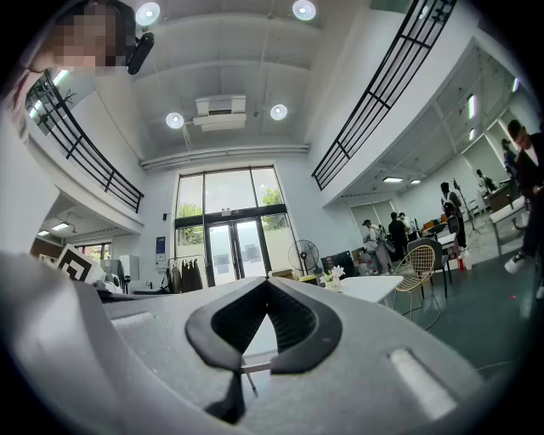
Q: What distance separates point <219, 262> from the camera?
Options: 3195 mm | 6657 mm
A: 3195 mm
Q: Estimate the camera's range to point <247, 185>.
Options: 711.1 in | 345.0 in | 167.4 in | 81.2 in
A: 167.4 in
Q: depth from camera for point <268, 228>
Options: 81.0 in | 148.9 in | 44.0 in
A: 148.9 in
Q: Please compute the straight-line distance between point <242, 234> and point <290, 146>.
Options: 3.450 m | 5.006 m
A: 3.450 m
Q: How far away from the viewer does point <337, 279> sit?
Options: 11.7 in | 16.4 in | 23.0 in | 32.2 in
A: 32.2 in
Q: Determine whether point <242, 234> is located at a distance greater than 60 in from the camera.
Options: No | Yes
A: Yes
